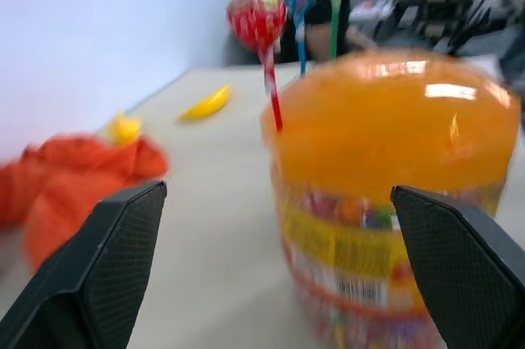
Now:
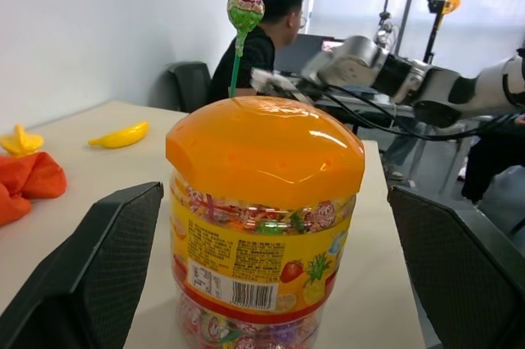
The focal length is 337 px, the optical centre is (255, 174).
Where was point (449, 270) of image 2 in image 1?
on the gripper
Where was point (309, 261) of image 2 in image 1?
hidden
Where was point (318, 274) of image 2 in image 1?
hidden
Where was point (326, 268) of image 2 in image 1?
hidden
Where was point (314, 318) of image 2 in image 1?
hidden
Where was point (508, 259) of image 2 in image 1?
on the gripper
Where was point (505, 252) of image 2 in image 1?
on the gripper
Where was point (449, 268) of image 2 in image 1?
on the gripper
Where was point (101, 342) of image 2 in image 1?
on the gripper
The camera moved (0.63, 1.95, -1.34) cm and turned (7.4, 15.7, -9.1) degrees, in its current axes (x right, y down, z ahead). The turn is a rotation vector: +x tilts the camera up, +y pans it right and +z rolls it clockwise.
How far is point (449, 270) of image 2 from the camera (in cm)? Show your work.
Match in image 1: it moves with the camera, so can't triangulate
Depth: about 7.1 cm
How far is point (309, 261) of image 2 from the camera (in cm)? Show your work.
Match in image 1: hidden, so can't triangulate
Depth: about 17.7 cm
